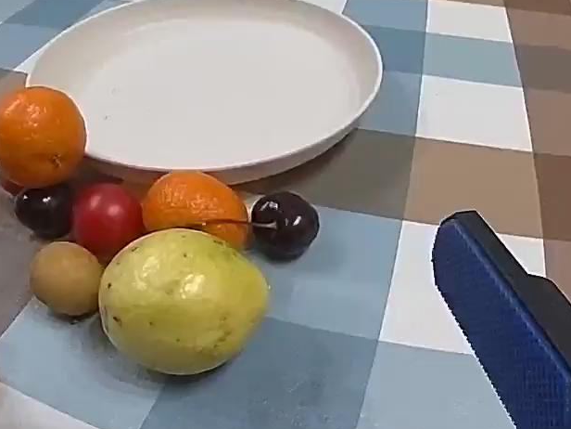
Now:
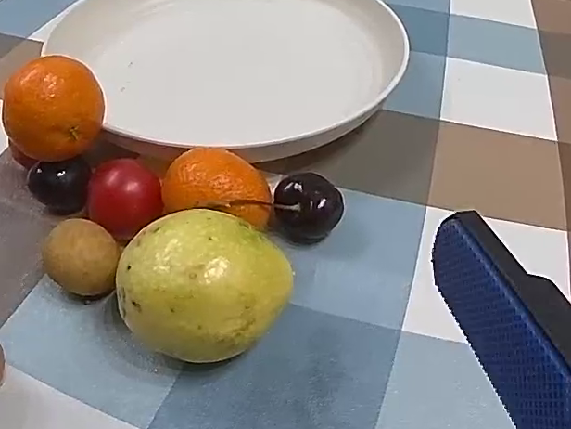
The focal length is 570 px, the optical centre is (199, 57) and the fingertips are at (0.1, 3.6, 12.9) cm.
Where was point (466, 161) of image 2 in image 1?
[443, 175]
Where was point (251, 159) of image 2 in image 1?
[228, 180]
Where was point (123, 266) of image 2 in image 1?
[105, 284]
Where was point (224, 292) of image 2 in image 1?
[201, 306]
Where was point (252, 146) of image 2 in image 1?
[229, 168]
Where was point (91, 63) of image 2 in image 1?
[73, 93]
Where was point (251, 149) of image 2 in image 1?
[228, 171]
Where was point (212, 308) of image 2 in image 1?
[190, 321]
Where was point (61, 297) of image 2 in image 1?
[49, 317]
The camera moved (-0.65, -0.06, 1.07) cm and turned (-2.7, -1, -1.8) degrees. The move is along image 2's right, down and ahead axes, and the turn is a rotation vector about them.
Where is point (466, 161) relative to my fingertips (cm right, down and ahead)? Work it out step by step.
In image 1: (443, 175)
Lens distortion: too large to triangulate
Depth ≈ 28.2 cm
Right of the camera ≈ 14.5 cm
Down from the camera ≈ 5.6 cm
Offset = (right, down, depth) − fingertips = (14.5, 5.6, 28.2) − (0.1, 3.6, 12.9) = (14.4, 2.0, 15.3) cm
Between the fingers? no
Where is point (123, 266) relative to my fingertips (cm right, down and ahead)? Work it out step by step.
In image 1: (105, 284)
Lens distortion: too large to triangulate
Depth ≈ 18.6 cm
Right of the camera ≈ -2.6 cm
Down from the camera ≈ 7.2 cm
Offset = (right, down, depth) − fingertips = (-2.6, 7.2, 18.6) − (0.1, 3.6, 12.9) = (-2.7, 3.6, 5.7) cm
Between the fingers? no
